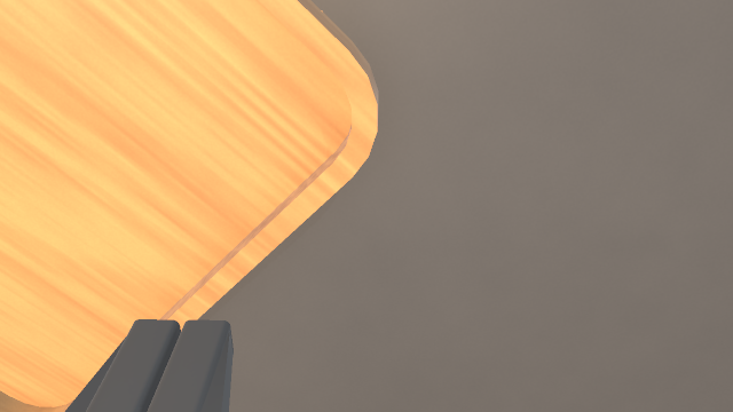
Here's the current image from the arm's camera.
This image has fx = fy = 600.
Depth of point (336, 269) minus depth of point (660, 18), in cm? Leave out the unit.
4.3

Say how far point (464, 82) is from point (257, 12). I need it in cm. Leave out the unit.
6.0

What depth does the camera see point (157, 220) at, in cm? Leave out the unit.
19.0

Along the viewing direction, how far away is point (257, 12), in cm? Leave out the unit.
15.8

Using depth, how far is point (336, 269) from point (135, 85), in cm? Leave out the unit.
8.4

Calculate the distance from point (582, 253) to point (660, 18). I need it in cm. Leave out the unit.
7.4

Find the depth of point (464, 82). I need it in cm. Leave out the unit.
16.8

